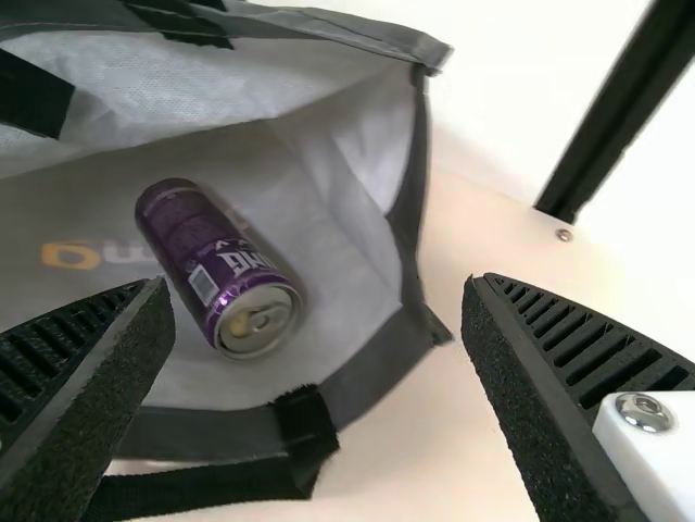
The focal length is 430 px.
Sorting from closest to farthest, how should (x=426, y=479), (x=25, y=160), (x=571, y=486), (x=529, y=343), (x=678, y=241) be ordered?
(x=571, y=486)
(x=529, y=343)
(x=25, y=160)
(x=426, y=479)
(x=678, y=241)

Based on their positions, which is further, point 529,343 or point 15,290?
point 15,290

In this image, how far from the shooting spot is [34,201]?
1.160 ft

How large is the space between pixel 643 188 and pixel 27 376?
422mm

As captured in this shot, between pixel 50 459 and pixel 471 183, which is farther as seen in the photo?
pixel 471 183

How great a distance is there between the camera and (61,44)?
16.4cm

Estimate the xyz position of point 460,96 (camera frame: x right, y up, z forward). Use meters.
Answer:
(0.102, 0.148, 0.384)

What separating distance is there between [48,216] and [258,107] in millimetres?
264

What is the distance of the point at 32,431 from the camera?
63 millimetres

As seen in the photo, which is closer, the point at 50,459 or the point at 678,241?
the point at 50,459

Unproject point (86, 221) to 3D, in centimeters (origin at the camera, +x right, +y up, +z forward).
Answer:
(-21.6, 3.2, 34.9)

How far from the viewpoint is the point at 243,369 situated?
24.8cm

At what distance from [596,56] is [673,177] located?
11.8 cm

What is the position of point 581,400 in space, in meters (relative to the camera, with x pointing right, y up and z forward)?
(0.039, -0.023, 0.070)

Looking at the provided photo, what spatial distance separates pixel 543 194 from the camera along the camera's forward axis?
410mm

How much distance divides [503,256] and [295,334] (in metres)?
0.218

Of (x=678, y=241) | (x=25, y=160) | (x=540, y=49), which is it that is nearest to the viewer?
(x=25, y=160)

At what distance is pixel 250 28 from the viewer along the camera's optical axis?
0.160 metres

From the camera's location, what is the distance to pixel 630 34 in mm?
288

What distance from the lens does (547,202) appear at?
1.357ft

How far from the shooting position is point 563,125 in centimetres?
35.4

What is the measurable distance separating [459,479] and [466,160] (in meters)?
0.290

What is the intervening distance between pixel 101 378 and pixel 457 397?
272 millimetres
